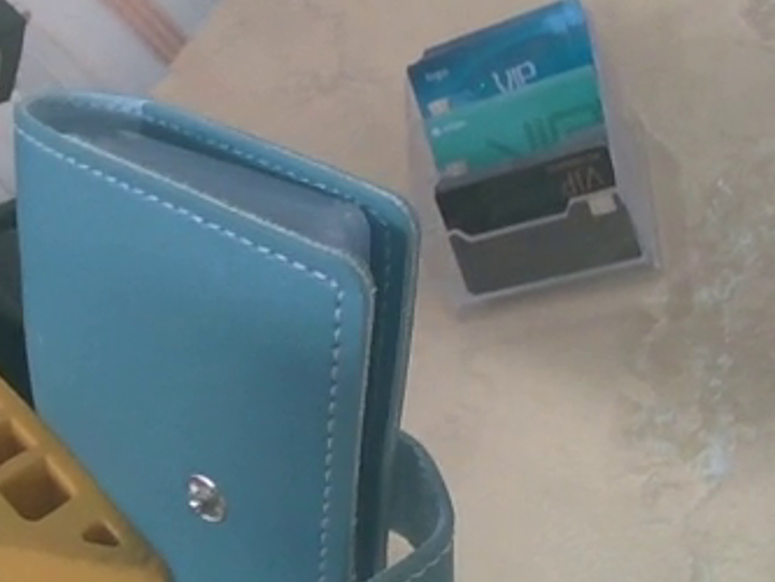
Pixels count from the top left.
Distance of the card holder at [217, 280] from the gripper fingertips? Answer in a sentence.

The card holder at [217, 280] lies roughly 4.1 centimetres from the fingertips.

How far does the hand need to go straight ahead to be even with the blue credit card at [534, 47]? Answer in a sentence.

The remaining forward travel before the fingers are even with the blue credit card at [534, 47] is 36.5 centimetres.

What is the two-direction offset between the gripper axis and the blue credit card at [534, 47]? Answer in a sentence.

To line the gripper up with the blue credit card at [534, 47] in its own frame, it should move 9.3 centimetres to the right and 7.7 centimetres down.

